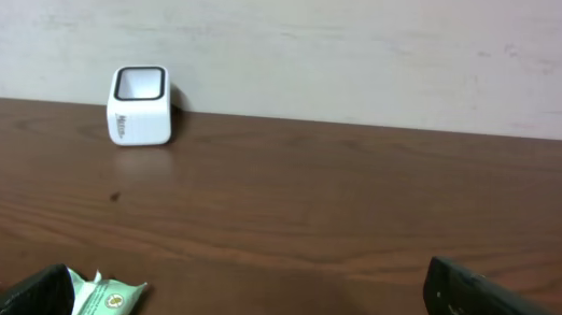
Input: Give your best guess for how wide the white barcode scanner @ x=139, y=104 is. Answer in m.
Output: 0.086
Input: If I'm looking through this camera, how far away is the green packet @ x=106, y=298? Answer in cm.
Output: 25.5
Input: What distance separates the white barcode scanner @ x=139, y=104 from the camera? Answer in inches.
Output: 19.2
